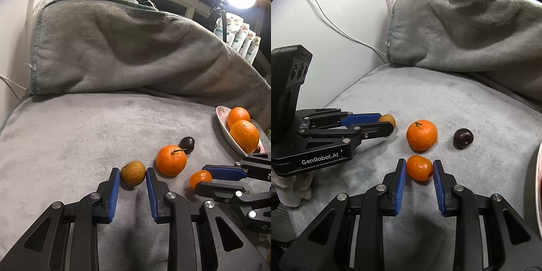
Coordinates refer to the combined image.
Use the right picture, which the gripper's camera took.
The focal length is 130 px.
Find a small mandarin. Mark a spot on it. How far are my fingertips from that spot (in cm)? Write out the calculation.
Where the fingertips would meet: at (419, 166), depth ≈ 12.9 cm
Small mandarin: at (419, 168), depth ≈ 12.3 cm
Ahead = object depth − fingertip depth = 12.3 − 12.9 = -0.6 cm
Right of the fingertips ≈ 0.0 cm
Down from the fingertips ≈ 0.0 cm
Straight-line distance = √(ahead² + right² + down²) = √((-0.6)² + 0.0² + 0.0²) = 0.6 cm
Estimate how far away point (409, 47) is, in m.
0.26
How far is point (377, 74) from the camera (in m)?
0.31
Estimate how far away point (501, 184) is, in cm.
11.1
